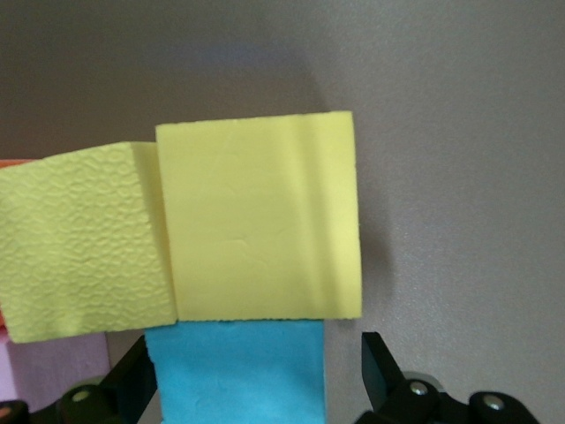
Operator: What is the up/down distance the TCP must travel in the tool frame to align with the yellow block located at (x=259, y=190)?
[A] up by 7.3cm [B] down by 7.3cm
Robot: A
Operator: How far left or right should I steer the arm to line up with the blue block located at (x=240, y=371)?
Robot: Left by 0.4cm.
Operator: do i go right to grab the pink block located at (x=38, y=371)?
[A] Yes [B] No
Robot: B
